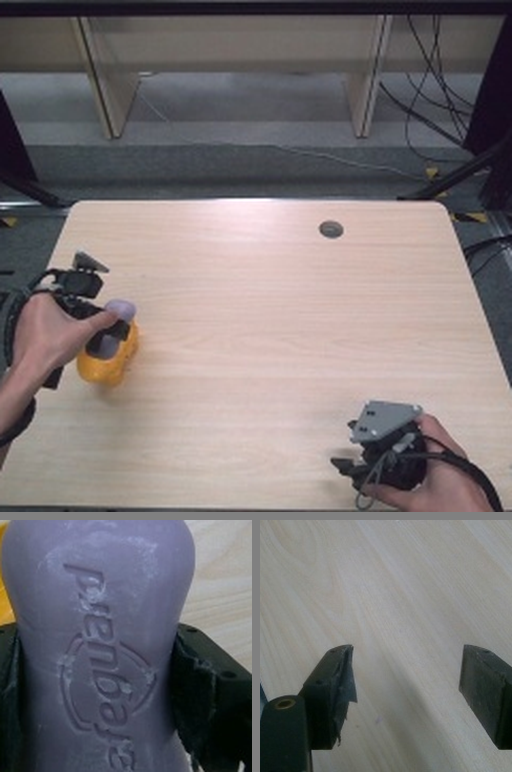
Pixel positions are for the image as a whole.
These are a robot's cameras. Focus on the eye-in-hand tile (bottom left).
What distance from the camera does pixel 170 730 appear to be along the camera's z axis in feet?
0.29

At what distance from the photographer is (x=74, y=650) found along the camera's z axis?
75mm

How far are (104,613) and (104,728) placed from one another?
2.5cm

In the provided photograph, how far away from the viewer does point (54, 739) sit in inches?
2.94

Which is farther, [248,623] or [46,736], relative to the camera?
[248,623]

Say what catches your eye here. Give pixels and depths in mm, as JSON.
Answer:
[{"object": "purple soap bar", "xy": [96, 671], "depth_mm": 75}]

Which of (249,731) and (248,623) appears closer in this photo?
(249,731)

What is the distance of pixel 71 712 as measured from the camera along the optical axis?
75mm

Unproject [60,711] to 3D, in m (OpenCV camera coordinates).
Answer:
(-0.015, 0.014, 0.075)

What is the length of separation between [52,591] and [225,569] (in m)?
0.17

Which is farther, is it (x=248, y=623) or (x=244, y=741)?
(x=248, y=623)

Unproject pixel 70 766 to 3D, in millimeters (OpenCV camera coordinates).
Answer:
(-12, 26, 74)

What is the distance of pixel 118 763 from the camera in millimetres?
76

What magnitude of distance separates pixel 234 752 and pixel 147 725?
18 millimetres

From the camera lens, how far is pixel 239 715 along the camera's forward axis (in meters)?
0.07

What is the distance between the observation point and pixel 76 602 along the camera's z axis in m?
0.07

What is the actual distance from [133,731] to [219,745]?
1.8cm

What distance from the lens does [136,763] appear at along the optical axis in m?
0.08
